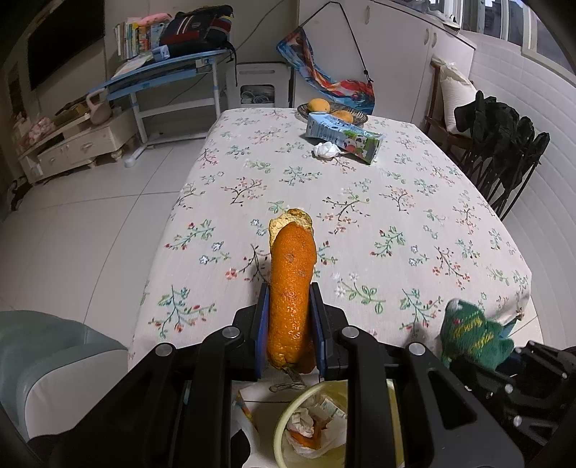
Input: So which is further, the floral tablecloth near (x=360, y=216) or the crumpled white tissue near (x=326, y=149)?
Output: crumpled white tissue
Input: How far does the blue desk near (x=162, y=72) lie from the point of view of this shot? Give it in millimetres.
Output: 735
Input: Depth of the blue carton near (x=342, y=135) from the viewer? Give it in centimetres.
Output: 30.1
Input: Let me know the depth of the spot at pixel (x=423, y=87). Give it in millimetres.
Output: 952
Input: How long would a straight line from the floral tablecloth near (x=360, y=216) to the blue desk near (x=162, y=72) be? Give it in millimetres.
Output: 1142
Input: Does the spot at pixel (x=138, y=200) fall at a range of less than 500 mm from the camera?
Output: no
